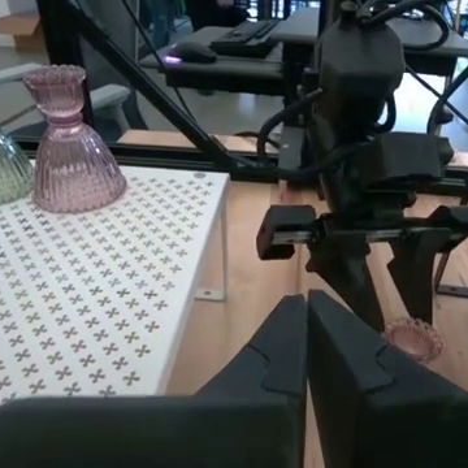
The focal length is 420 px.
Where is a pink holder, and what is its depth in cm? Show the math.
Position in the image: (78, 180)
Opposite edges: (69, 65), (82, 210)
Size in pixels = √((82 − 69)² + (210 − 65)²) = 146 px
Physical size ≈ 10.2 cm
Depth = focal length × physical size ÷ size in pixels = 420 × 10.2 ÷ 146 = 29.3 cm
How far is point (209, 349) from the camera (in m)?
0.377
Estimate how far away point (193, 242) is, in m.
0.278
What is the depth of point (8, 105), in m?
3.194
